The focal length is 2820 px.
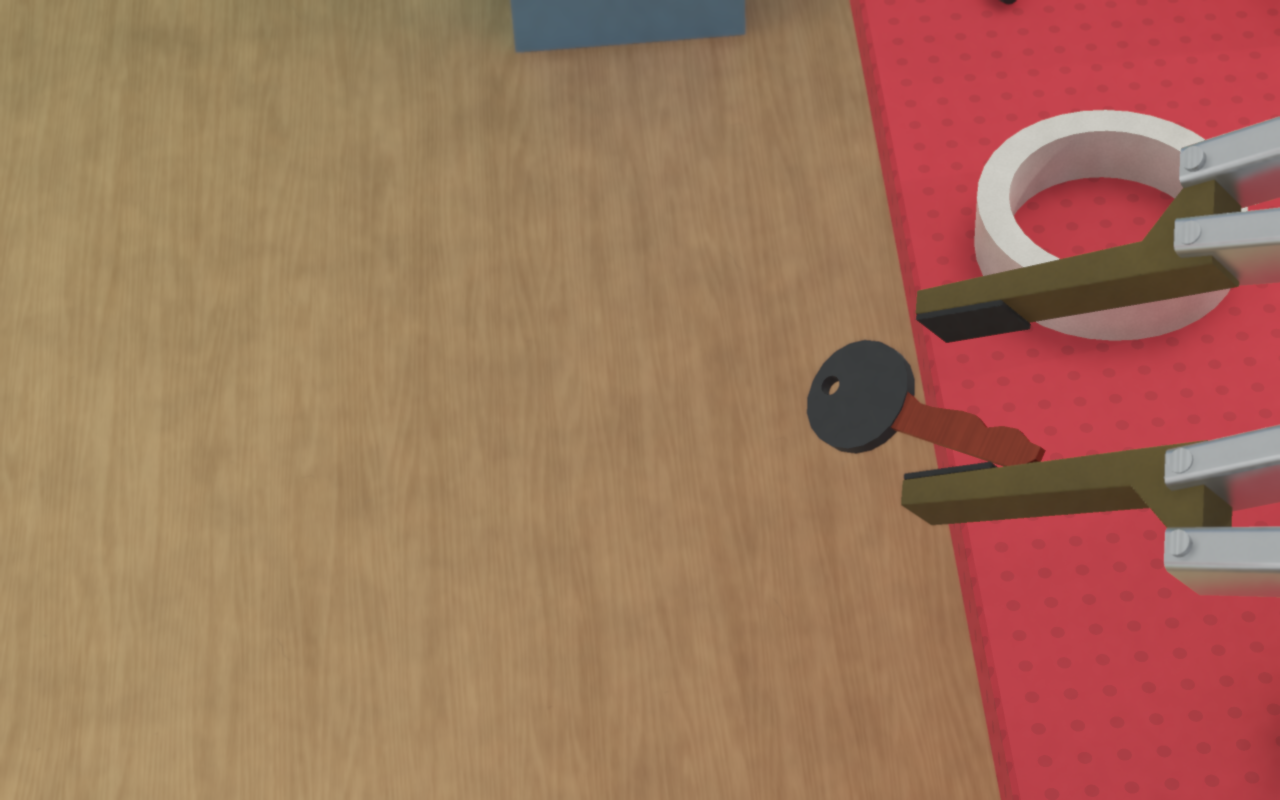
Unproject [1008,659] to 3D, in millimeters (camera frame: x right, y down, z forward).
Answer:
(122, 86, 934)

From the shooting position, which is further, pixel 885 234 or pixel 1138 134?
pixel 885 234

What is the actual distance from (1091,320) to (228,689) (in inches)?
45.37

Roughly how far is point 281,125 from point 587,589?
1.961ft

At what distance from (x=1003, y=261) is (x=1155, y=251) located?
0.53 meters

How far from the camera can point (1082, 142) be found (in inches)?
42.34

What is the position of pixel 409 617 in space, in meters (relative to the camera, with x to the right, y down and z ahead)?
(-0.171, 0.161, 2.090)

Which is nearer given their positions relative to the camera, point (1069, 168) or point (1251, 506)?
point (1251, 506)

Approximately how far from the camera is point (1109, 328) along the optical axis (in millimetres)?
1026

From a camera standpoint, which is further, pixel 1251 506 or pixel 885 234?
pixel 885 234

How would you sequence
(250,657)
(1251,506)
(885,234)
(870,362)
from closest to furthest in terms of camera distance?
(1251,506)
(870,362)
(250,657)
(885,234)

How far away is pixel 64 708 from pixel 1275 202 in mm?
1211

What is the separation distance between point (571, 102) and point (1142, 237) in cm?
144.4

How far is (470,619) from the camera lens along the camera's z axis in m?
2.09

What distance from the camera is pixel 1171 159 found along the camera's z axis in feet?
3.51

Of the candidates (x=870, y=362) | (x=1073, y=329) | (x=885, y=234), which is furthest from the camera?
(x=885, y=234)

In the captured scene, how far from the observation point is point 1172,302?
3.347 ft

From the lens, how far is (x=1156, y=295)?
20.34 inches

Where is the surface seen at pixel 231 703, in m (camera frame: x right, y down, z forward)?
(-0.296, 0.220, 2.043)

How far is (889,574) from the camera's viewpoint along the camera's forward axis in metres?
2.10

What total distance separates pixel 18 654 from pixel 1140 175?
1.22m

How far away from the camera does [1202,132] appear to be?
1104 mm

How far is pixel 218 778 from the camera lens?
2.00 m
